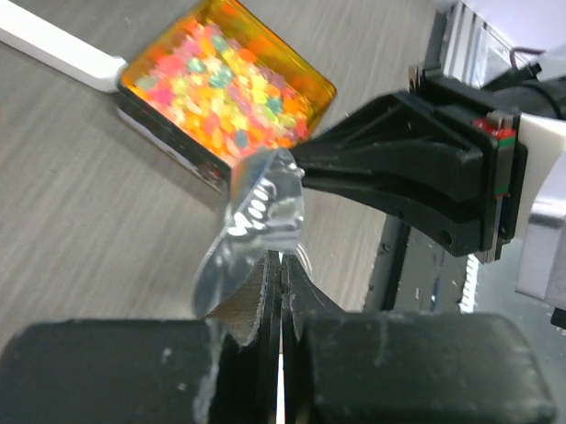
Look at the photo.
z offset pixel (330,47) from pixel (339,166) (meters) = 0.294
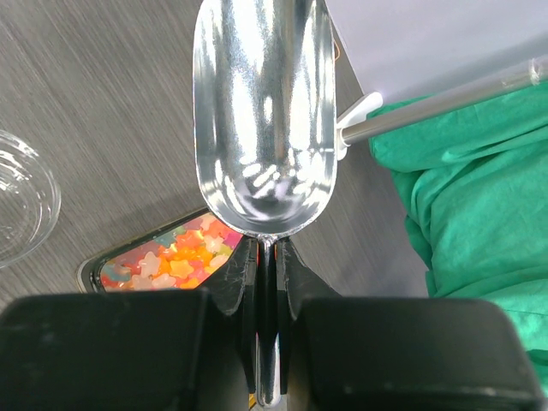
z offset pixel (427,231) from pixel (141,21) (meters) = 0.071
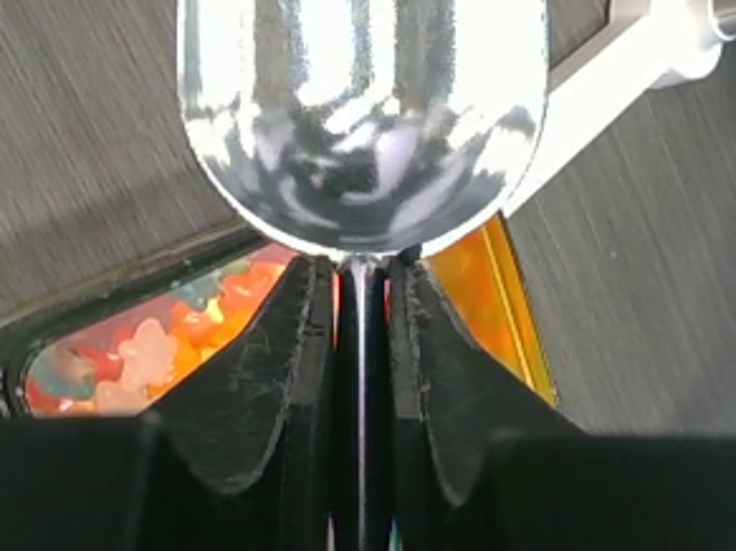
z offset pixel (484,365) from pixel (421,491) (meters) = 0.027
